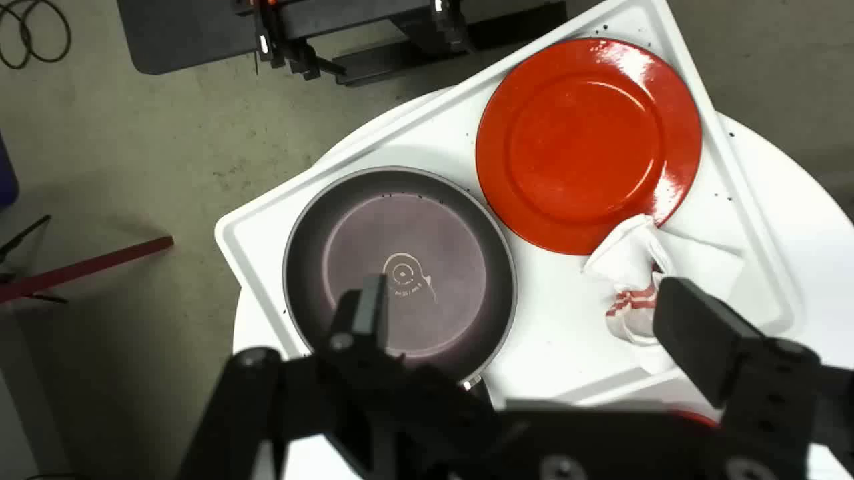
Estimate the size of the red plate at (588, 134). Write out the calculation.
Real span ~ 25.3 cm
Edges: (481, 187), (691, 99)
Span in pixels = sqrt((691 - 481)**2 + (187 - 99)**2) = 228 px
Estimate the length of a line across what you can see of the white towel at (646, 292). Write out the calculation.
Real span ~ 15.1 cm
Edges: (613, 333), (689, 239)
Span in pixels = sqrt((689 - 613)**2 + (333 - 239)**2) = 121 px
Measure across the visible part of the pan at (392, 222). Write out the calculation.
Real span ~ 30.4 cm
Edges: (288, 241), (515, 294)
Span in pixels = sqrt((515 - 288)**2 + (294 - 241)**2) = 233 px
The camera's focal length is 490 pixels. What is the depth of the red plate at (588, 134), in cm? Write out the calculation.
Distance = focal length * real span / span in pixels = 490 * 25.3 / 228 = 54.4 cm
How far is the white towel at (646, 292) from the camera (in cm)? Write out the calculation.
Distance = focal length * real span / span in pixels = 490 * 15.1 / 121 = 61.1 cm
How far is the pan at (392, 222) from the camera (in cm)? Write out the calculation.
Distance = focal length * real span / span in pixels = 490 * 30.4 / 233 = 63.9 cm
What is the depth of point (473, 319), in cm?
67.5
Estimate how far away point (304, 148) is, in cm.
152.8
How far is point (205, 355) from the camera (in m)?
1.780
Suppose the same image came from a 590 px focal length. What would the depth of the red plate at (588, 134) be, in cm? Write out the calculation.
Distance = focal length * real span / span in pixels = 590 * 25.3 / 228 = 65.5 cm
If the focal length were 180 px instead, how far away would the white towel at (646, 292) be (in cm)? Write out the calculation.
Distance = focal length * real span / span in pixels = 180 * 15.1 / 121 = 22.5 cm
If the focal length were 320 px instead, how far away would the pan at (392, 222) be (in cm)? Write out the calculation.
Distance = focal length * real span / span in pixels = 320 * 30.4 / 233 = 41.8 cm
